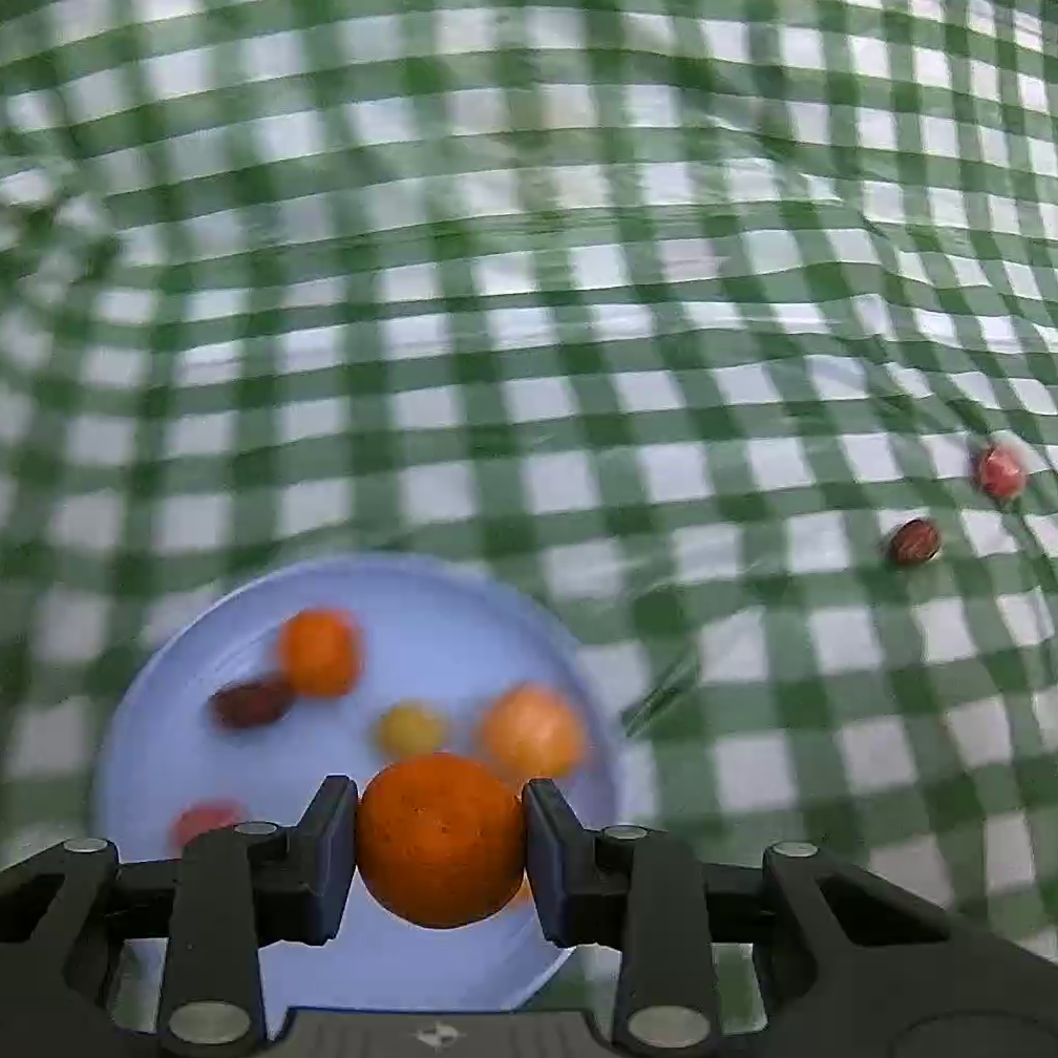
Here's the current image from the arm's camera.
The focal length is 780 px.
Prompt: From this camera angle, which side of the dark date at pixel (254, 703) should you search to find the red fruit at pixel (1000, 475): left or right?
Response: Right

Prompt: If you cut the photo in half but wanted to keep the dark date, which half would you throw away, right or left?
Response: Right

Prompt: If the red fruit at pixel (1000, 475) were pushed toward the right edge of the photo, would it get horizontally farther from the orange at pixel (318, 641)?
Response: Yes

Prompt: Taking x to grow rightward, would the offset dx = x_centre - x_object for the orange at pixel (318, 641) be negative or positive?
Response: Positive

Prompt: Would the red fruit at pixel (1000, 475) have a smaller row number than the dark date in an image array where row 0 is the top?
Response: Yes

